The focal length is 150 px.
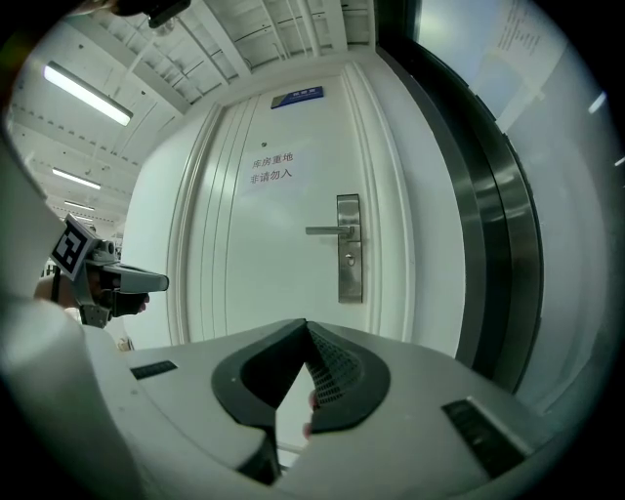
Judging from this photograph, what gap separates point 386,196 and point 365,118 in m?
0.365

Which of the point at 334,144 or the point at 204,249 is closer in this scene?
the point at 334,144

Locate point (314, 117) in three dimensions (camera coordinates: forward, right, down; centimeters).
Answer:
(55.3, 1.5, -60.8)

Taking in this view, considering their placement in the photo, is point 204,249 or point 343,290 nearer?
point 343,290

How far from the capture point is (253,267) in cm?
50.0

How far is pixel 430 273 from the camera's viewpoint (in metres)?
0.346

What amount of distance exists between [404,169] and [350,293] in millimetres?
430

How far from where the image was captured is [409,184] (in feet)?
1.271

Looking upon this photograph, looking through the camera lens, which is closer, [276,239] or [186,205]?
[276,239]

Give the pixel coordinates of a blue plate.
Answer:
(296, 97)

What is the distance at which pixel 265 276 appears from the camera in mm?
485

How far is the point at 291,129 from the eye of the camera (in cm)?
56.8

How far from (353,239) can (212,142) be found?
1.004 metres

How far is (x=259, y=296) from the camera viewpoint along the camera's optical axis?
47.9 cm

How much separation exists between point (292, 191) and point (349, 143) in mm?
298

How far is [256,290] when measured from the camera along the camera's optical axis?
1.589 feet

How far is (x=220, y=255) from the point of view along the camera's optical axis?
540 mm

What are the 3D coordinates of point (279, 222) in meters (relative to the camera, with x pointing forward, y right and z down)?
(0.505, -0.112, -0.091)
